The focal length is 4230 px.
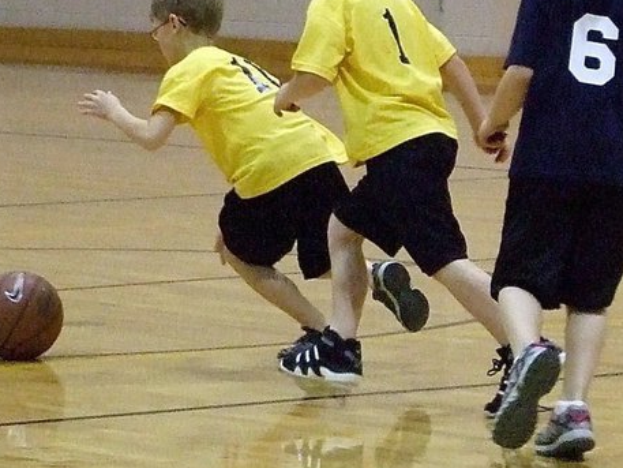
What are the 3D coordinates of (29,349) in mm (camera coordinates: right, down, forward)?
(-843, 346, 12655)

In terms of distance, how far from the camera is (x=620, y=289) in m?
15.3

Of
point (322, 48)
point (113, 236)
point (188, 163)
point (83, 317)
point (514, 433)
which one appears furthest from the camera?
point (188, 163)

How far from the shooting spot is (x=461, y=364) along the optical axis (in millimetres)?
12685

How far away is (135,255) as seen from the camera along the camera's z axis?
16990 millimetres

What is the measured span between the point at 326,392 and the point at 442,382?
389 mm

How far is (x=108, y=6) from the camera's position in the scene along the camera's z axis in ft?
125

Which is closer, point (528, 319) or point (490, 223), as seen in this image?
point (528, 319)

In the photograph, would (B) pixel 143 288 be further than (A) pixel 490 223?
No

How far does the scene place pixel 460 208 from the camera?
64.7ft

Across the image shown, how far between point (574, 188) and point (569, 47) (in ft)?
1.12

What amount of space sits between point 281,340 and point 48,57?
83.4ft

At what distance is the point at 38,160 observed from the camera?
2415 cm

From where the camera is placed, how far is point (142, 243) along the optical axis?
17.6 m

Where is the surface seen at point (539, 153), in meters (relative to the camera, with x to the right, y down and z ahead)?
(0.55, -0.19, 10.21)

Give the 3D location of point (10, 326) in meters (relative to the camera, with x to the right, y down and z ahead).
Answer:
(-0.89, 0.28, 12.58)

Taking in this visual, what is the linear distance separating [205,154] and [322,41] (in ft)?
43.5

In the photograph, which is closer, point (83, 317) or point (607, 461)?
point (607, 461)

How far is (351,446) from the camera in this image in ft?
34.4

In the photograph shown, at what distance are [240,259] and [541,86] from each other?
9.65ft

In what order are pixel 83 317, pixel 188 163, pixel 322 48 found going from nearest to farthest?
pixel 322 48 → pixel 83 317 → pixel 188 163

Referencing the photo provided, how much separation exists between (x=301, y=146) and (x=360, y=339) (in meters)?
0.95

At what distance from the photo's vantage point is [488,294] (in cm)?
1153
